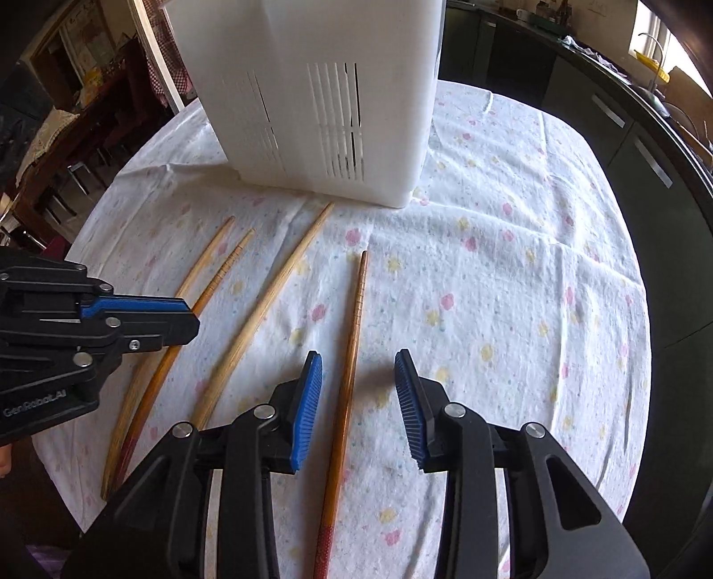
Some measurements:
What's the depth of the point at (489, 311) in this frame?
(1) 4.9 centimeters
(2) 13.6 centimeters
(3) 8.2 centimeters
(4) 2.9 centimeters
2
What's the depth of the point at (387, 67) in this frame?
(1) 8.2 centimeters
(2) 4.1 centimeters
1
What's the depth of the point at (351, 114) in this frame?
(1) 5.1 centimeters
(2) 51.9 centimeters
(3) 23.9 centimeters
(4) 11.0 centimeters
4
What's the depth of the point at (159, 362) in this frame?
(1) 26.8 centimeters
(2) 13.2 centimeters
2
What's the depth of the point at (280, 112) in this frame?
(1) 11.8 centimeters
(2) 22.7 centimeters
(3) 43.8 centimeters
1
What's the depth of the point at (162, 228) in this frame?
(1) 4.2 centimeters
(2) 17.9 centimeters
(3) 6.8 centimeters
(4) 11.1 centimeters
2
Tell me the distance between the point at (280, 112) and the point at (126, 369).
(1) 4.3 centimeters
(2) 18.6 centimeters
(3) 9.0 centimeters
2
